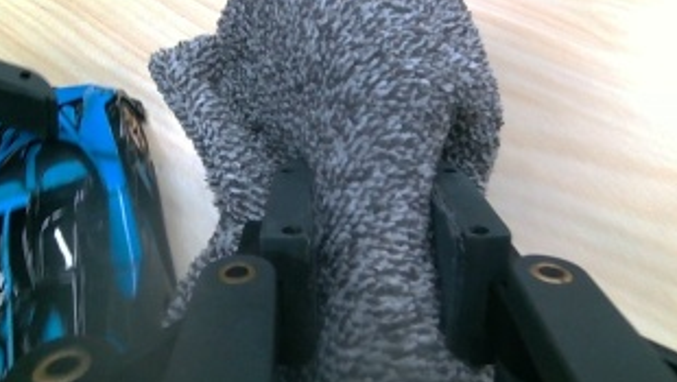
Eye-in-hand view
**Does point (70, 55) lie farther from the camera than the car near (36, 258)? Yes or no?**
yes

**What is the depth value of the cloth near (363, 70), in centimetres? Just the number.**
7.7

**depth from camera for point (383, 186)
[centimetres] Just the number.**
7.3

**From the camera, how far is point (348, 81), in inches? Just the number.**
3.1

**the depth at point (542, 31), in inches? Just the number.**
7.3

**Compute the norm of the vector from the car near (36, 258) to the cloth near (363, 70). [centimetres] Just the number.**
10.4

